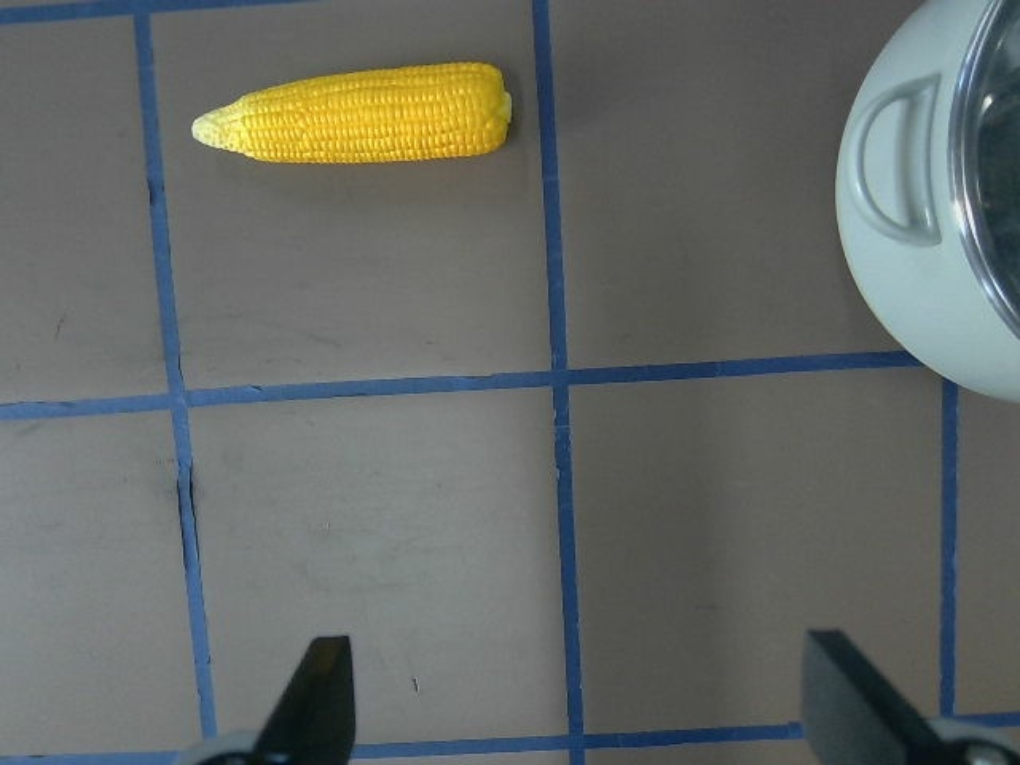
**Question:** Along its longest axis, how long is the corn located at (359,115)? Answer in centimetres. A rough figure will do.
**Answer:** 19 cm

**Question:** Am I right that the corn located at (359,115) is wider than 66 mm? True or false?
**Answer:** False

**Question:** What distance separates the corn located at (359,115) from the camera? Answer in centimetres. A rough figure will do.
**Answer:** 40 cm

